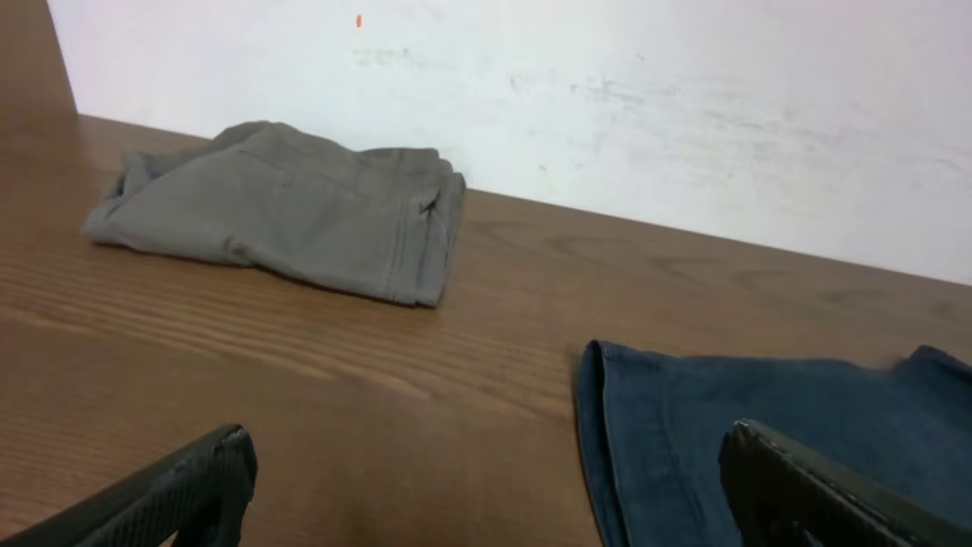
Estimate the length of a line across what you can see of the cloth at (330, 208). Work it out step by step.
Real size ≈ 29.0 cm
Opposite edges: (124, 167), (455, 233)
Size in pixels = √((455 − 124)² + (233 − 167)²) = 338 px
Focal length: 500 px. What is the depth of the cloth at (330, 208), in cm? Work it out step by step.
Distance = focal length × real size / size in pixels = 500 × 29.0 / 338 = 42.9 cm
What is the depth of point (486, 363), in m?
0.350
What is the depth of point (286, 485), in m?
0.250
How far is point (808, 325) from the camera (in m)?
0.469
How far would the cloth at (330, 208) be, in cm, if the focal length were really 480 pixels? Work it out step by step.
Distance = focal length × real size / size in pixels = 480 × 29.0 / 338 = 41.2 cm
